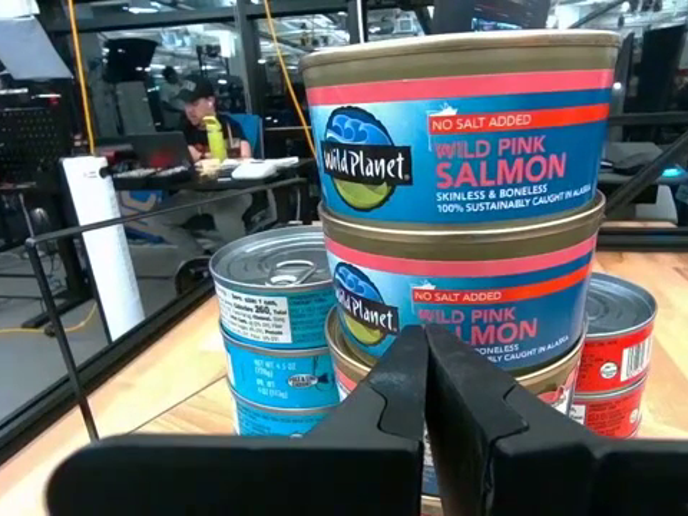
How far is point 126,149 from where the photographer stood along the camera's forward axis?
2556mm

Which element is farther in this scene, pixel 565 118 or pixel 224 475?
pixel 565 118

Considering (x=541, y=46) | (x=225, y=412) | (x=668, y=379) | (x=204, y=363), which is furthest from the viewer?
(x=204, y=363)

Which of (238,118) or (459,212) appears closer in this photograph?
(459,212)

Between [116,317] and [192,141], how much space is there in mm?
1131

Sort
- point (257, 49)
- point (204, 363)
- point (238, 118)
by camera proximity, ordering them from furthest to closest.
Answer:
1. point (257, 49)
2. point (238, 118)
3. point (204, 363)

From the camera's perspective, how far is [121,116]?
125.94 inches

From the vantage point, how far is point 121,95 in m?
3.171

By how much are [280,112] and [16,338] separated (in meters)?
2.229

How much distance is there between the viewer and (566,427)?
0.057m

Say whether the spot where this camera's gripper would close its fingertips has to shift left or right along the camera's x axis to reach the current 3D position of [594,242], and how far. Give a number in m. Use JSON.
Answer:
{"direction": "right", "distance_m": 0.049}

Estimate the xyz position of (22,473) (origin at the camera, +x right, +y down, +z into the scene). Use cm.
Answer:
(-23.1, 15.6, 35.2)

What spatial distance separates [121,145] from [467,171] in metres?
2.817

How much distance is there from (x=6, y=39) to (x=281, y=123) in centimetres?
169.5

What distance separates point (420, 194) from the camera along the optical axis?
10.6 centimetres

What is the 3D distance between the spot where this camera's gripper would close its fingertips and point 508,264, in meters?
0.027

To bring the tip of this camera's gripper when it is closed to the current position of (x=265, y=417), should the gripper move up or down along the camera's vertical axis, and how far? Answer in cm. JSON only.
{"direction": "down", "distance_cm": 5.2}

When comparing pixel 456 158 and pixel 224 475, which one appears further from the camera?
pixel 456 158

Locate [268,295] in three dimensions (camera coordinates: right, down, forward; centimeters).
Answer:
(-3.1, 1.6, 19.5)

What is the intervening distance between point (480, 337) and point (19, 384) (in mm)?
2684

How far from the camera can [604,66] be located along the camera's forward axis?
0.101m

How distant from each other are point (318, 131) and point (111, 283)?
218.6 cm

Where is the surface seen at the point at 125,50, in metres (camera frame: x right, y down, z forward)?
(-1.492, -1.422, 3.317)

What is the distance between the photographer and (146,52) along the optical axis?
333.3 cm

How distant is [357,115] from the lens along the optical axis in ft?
0.352

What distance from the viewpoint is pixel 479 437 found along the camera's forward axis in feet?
0.206

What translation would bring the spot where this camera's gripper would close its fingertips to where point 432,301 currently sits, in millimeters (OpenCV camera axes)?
(2, -9, 6)
